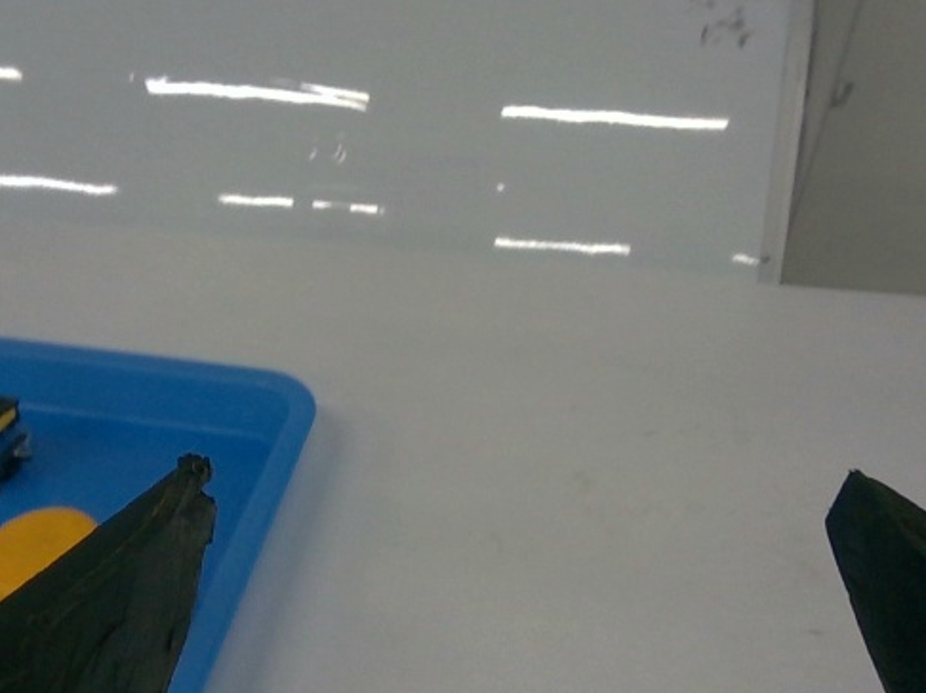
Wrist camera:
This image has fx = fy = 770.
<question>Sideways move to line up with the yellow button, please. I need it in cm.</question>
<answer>left by 15.5 cm</answer>
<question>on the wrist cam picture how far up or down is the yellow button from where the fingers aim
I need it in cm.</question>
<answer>down by 12.7 cm</answer>
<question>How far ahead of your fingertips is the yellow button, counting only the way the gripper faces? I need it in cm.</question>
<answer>about 11.3 cm</answer>
